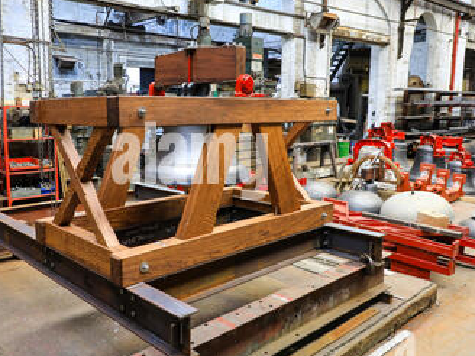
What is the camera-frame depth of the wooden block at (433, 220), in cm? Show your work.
Opposite edges: (416, 215), (450, 222)
Physical size parallel to the image plane ≈ 30.4 cm
Apparent size = √((450 − 416)² + (222 − 215)²) = 35 px
Focal length ≈ 420 px
Depth = focal length × physical size / apparent size = 420 × 30.4 / 35 = 364.8 cm
